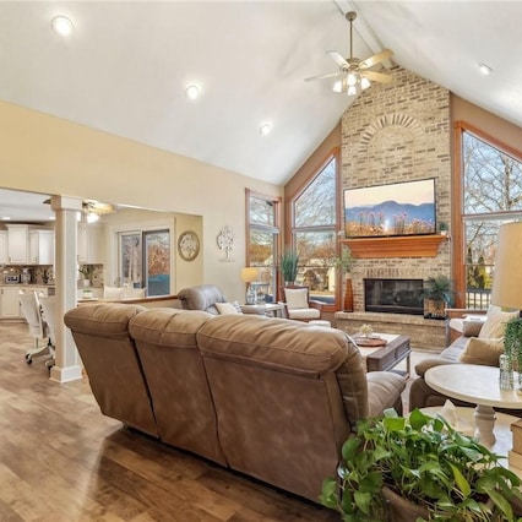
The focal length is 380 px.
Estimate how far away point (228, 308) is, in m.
5.39
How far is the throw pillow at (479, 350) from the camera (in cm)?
264.5
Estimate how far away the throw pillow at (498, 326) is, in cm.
352.1
